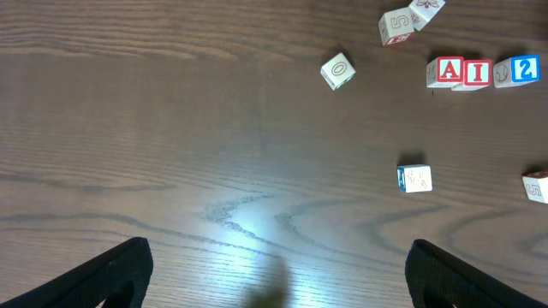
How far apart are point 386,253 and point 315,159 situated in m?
0.156

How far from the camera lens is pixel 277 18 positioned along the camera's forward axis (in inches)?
14.64

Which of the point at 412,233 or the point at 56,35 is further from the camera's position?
the point at 56,35

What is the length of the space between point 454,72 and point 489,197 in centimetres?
16.6

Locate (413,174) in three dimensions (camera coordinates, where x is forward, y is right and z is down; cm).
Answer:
(33.0, 16.4, 2.4)

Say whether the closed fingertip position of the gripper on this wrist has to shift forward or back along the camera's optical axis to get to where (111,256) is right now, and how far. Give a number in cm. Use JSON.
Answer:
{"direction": "back", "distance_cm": 1.9}

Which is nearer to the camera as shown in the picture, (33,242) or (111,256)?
(111,256)

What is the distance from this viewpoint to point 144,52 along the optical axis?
1.292 feet

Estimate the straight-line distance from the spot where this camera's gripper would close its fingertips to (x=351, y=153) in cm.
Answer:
29.2

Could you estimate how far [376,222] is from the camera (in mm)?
367

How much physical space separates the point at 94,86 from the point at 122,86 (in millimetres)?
45

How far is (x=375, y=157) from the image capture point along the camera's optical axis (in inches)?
14.33

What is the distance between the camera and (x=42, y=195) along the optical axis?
1.375 feet

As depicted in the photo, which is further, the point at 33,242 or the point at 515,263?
the point at 33,242

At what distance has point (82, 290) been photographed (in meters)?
0.064

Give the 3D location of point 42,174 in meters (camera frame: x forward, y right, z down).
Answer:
(0.418, -0.355, 0.031)

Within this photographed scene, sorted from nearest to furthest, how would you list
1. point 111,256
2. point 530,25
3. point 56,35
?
1. point 111,256
2. point 530,25
3. point 56,35

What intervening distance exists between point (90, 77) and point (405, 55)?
44.2 cm

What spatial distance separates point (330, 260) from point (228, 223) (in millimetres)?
149

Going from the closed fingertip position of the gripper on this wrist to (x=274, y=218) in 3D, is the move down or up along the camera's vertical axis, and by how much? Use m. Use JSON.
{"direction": "down", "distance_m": 0.054}

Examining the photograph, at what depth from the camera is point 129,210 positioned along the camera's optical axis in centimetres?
40.4

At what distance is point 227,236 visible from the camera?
0.390m

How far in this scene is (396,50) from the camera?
35.7cm

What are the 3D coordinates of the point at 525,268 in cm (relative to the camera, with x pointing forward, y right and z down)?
(34.9, 31.5, 14.4)

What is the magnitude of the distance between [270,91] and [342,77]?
0.097 metres

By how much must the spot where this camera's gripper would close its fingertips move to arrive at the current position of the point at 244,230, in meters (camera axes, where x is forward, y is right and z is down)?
(0.291, -0.043, 0.072)

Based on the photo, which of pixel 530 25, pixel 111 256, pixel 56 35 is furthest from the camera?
pixel 56 35
